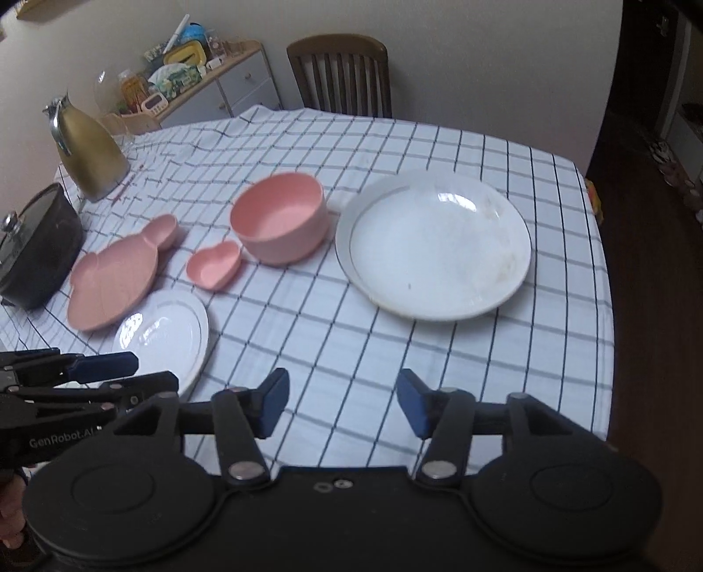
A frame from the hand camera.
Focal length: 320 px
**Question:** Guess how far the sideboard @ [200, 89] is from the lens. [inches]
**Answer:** about 32.4 in

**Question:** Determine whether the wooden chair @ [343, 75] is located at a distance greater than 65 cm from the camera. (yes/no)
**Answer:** yes

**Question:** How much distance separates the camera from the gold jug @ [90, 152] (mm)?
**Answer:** about 518 mm

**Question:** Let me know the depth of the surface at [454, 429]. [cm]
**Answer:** about 7.2 cm

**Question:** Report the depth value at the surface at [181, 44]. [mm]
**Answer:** about 858 mm

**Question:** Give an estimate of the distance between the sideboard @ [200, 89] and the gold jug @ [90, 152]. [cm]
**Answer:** about 47.4 cm

